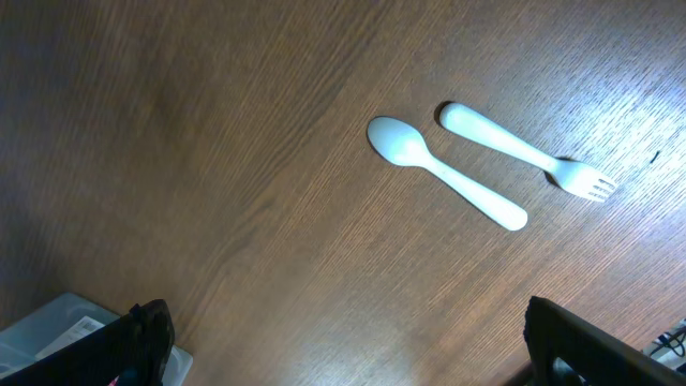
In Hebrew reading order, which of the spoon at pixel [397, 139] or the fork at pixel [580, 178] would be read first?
the fork
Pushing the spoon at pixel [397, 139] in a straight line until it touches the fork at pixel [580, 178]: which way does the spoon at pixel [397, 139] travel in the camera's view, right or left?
right
